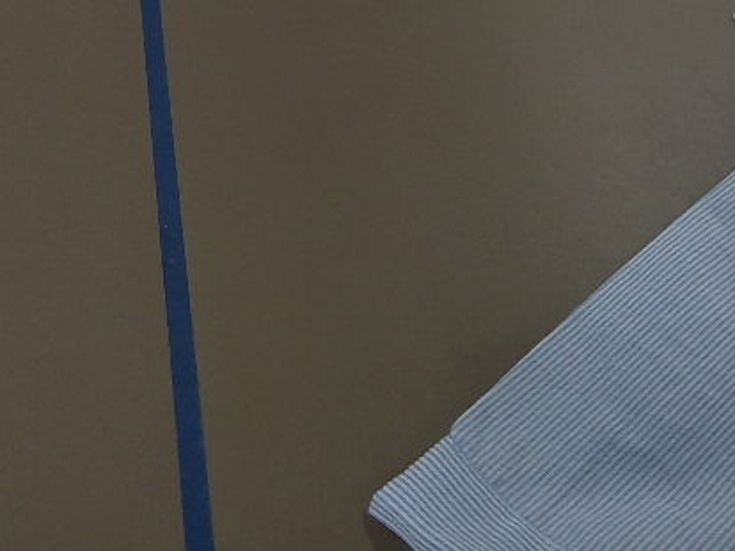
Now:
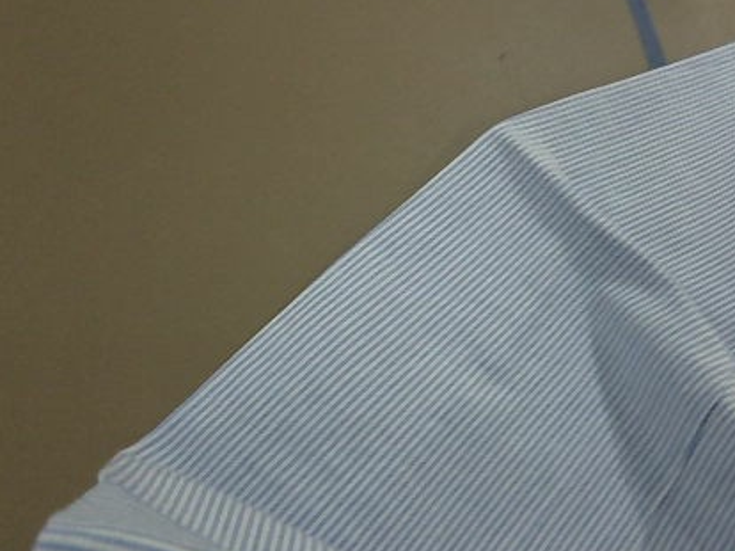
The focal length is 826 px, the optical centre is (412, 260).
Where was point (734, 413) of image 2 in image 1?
out of view
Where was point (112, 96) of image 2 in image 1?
[519, 166]
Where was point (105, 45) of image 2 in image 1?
[499, 131]
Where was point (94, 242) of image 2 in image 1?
[552, 269]
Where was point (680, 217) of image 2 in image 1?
out of view
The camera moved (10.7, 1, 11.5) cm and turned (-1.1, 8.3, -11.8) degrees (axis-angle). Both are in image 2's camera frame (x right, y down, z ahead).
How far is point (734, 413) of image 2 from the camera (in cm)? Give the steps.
In image 1: out of view, so can't triangulate
Depth by eye ≈ 30.0 cm
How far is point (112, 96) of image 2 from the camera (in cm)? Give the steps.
In image 1: (519, 166)
Lens distortion: small
With the camera's turn undone = (519, 166) rotated by (1.1, -8.3, 11.8) degrees = (418, 162)
Disparity in x = 418 − 112 = 306 px
Pixels from centre = 418 − 412 = 6 px
Depth = (focal length × move right − pixels from centre × move ahead) ÷ disparity = (826 × 10.7 − 6 × 11.5) ÷ 306 = (8838.2 − 69) ÷ 306 = 8769.2 ÷ 306 = 28.7 cm
